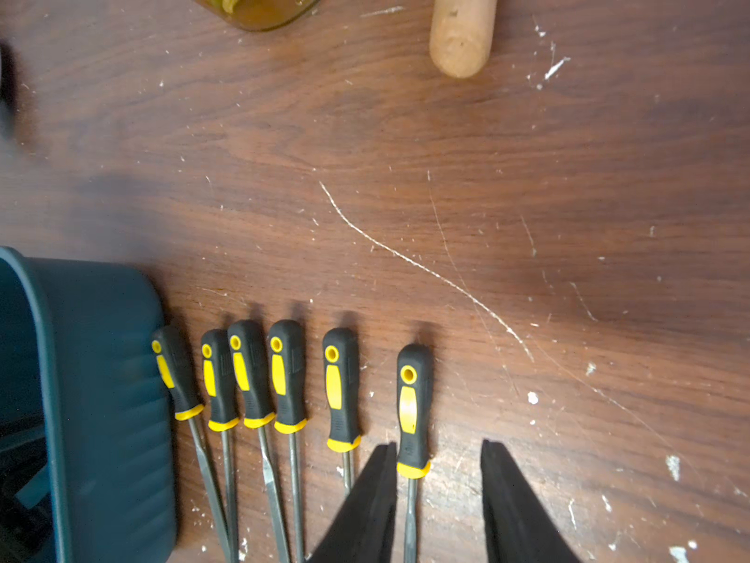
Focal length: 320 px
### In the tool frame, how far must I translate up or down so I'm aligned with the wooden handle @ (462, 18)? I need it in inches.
The gripper should go 4.6 inches up.

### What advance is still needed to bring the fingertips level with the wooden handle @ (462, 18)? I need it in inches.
3.3 inches more.

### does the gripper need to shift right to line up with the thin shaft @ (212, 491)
no

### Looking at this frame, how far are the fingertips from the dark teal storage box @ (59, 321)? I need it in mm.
Close to 234 millimeters.

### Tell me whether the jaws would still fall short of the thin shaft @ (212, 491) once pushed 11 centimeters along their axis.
no

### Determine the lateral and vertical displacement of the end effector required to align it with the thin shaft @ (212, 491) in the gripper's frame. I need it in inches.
You'd move 6.1 inches left and 5.4 inches down.

